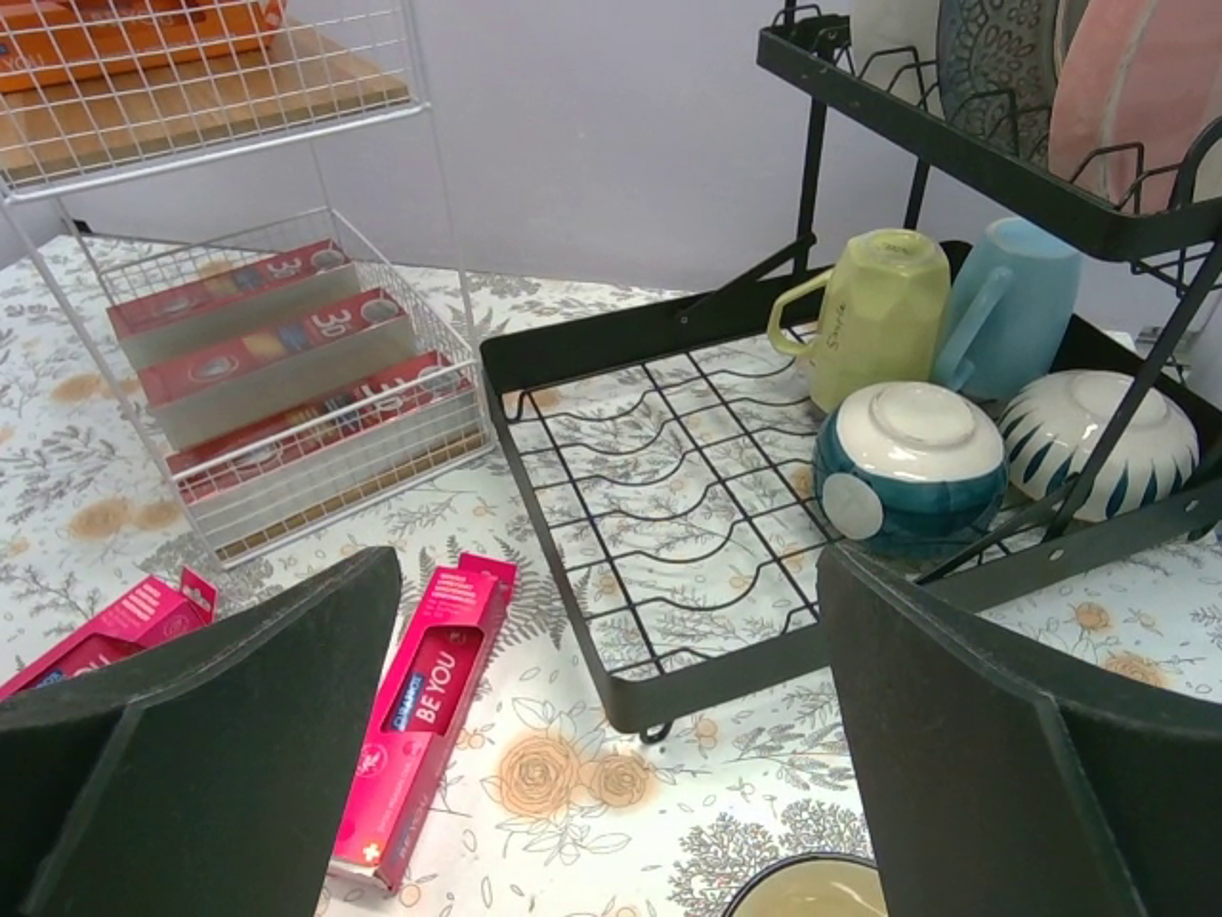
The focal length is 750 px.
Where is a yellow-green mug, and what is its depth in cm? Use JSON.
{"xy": [888, 285], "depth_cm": 45.0}
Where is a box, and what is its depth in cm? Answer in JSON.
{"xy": [426, 692], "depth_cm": 37.8}
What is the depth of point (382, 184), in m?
0.741
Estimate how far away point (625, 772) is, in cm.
37.2
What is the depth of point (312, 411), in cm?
50.6
